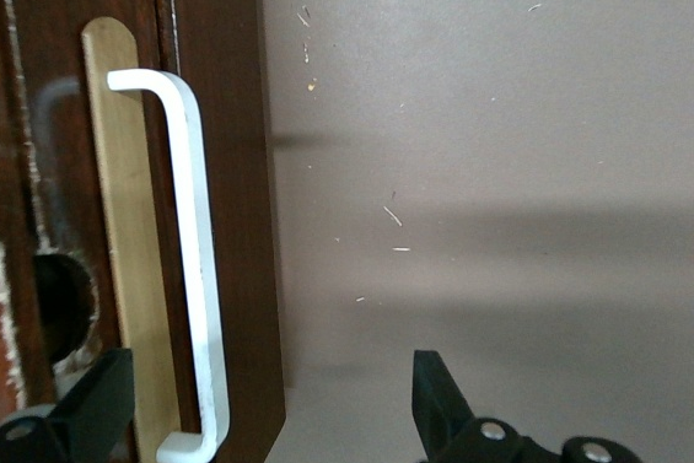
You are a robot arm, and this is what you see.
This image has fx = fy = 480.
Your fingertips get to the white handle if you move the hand 40 millimetres to the left, 52 millimetres down and 28 millimetres forward.
